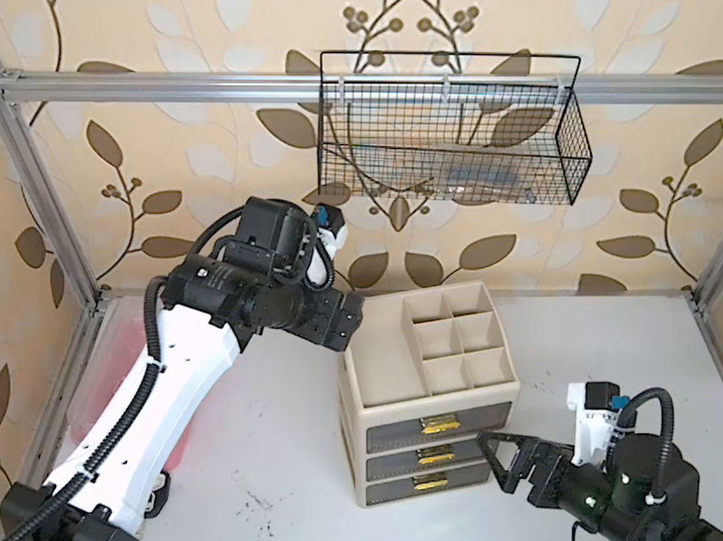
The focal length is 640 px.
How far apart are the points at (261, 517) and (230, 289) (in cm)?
49.6
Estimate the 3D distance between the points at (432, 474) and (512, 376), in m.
0.19
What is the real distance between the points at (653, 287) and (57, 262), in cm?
113.0
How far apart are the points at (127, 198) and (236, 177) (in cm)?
19.9
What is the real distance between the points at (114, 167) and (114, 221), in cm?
10.7
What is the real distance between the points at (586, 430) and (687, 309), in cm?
68.3
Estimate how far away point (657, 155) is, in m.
1.04
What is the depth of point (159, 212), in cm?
112.8
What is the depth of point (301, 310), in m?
0.68
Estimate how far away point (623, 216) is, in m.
1.13
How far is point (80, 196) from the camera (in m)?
1.11
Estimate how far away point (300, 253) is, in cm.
62.9
